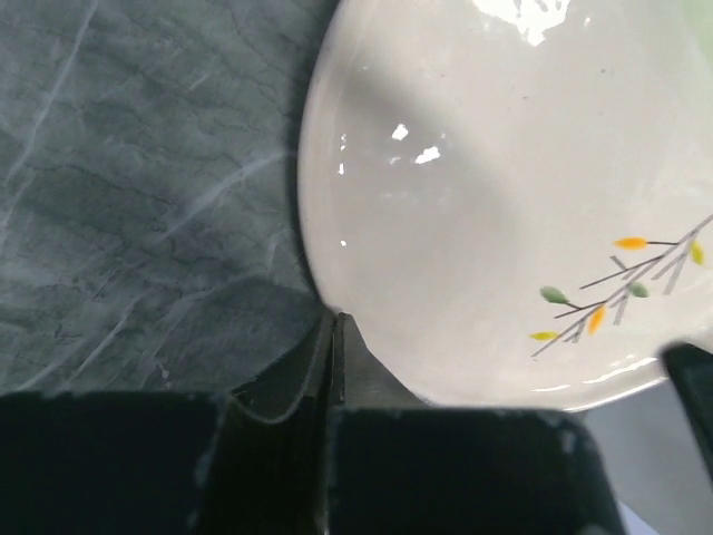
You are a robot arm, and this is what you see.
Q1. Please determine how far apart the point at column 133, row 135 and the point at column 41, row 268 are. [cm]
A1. 3.9 centimeters

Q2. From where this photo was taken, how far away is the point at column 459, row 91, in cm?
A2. 13.3 centimeters

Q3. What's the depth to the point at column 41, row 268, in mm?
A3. 105 millimeters

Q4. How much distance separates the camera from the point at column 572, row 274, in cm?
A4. 17.3 centimeters

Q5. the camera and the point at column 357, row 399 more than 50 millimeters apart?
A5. yes

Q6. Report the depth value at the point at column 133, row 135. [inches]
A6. 4.1 inches

